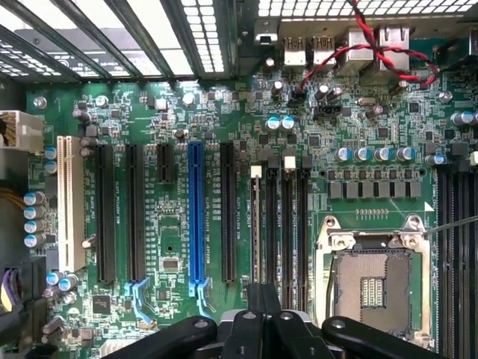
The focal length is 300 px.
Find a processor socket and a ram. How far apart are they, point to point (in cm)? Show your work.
Processor socket: at (371, 280), depth ≈ 19.5 cm
Ram: at (256, 224), depth ≈ 19.5 cm
Offset in the image plane ≈ 8.6 cm
Depth offset = 19.5 − 19.5 = 0.0 cm
Straight-line distance = √(offset in the image plane² + depth offset²) = √(8.6² + 0.0²) = 8.6 cm
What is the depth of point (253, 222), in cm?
19.5
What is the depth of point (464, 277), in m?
0.192
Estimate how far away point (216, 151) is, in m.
0.197
